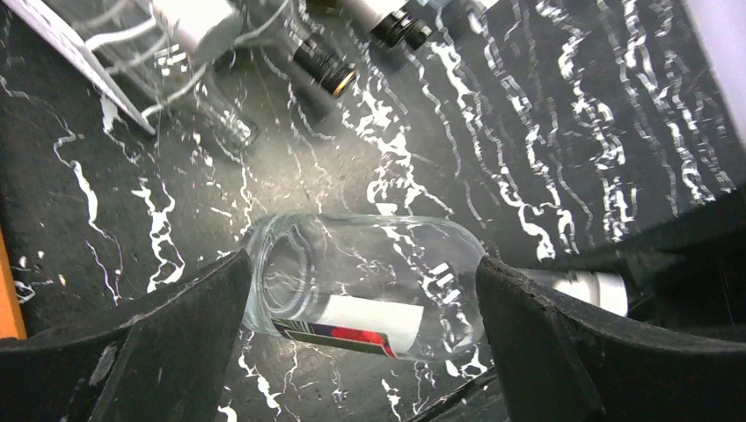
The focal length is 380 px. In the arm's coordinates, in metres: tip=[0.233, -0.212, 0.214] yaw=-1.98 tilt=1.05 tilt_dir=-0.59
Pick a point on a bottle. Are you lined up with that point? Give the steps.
Bottle: pixel (275, 28)
Where the gripper would land if lowered straight down: (295, 266)
Offset right in the picture: about -0.028 m
Offset up in the picture: about 0.186 m
Picture right, in the arm's axes = (cos(yaw), sin(yaw)) = (cos(-1.98), sin(-1.98)) = (-0.398, -0.917)
Picture up, in the arm's axes = (-sin(yaw), cos(yaw)) = (0.917, -0.398)
Move = offset right * picture right + offset up * picture up = -0.028 * (-0.398, -0.917) + 0.186 * (0.917, -0.398) = (0.182, -0.048) m
New position = tip + move = (0.233, -0.212) + (0.182, -0.048) = (0.415, -0.260) m
Length of the move = sqrt(0.182^2 + (-0.048)^2) = 0.188 m
Lined up (within 0.02 m)? 0.188 >= 0.02, so no
